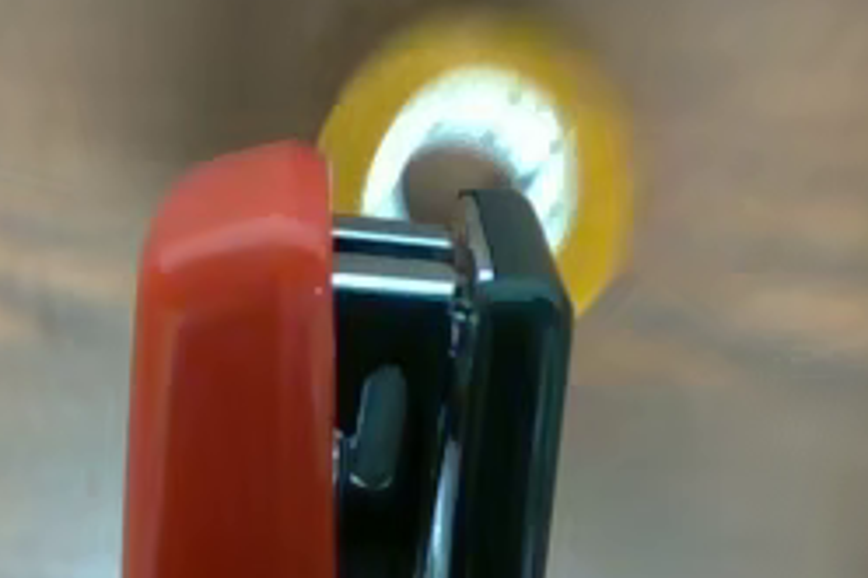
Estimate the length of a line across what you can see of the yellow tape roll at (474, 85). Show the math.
Physical span ≈ 5.4 cm
Opposite edges: (352, 80), (633, 198)
Span in pixels = √((633 − 352)² + (198 − 80)²) = 305 px
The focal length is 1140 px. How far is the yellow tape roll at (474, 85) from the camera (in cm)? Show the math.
Distance from the camera = focal length × physical span / span in pixels = 1140 × 5.4 / 305 = 20.2 cm
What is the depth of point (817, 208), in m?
0.205
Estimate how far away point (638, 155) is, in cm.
20.5
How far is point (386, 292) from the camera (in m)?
0.083
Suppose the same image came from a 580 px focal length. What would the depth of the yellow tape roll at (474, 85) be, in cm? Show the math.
Distance from the camera = focal length × physical span / span in pixels = 580 × 5.4 / 305 = 10.3 cm
